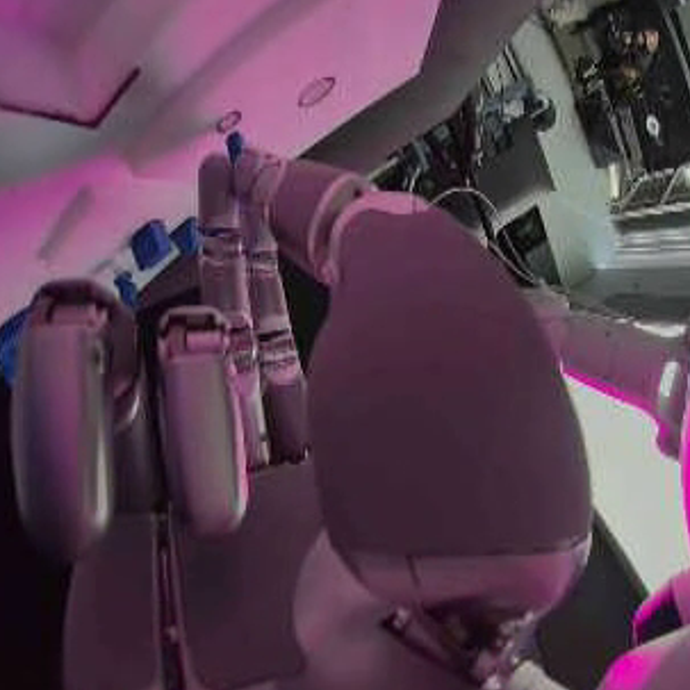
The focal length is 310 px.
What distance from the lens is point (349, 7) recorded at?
91mm

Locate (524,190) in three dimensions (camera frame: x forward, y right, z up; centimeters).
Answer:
(126.3, 88.6, 56.6)

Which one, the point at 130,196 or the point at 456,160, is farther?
the point at 456,160

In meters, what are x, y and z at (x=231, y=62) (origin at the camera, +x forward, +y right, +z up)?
(0.081, -0.039, 0.076)

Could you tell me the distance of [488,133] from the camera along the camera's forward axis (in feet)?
4.012

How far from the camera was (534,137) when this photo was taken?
1161 millimetres

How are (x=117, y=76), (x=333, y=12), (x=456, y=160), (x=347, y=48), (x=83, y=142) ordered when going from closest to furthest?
(x=117, y=76) < (x=83, y=142) < (x=333, y=12) < (x=347, y=48) < (x=456, y=160)

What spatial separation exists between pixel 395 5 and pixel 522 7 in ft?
0.589

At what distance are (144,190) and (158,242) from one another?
3.4cm

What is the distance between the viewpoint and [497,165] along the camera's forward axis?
50.38 inches

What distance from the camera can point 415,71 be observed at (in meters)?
0.202

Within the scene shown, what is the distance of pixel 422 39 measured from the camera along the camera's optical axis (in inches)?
6.08

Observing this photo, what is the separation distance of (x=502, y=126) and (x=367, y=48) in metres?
1.492

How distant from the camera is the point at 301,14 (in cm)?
8.1

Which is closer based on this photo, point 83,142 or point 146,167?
point 83,142

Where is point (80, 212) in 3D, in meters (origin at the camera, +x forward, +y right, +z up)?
(0.098, -0.117, 0.042)

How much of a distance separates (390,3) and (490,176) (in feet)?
4.879

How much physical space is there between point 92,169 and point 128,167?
0.019 meters

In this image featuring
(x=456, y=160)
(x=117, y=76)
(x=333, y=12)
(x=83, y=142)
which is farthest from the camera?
(x=456, y=160)

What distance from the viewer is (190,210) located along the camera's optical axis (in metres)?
0.177

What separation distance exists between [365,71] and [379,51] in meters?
0.017

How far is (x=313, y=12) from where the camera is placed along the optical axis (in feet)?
0.272
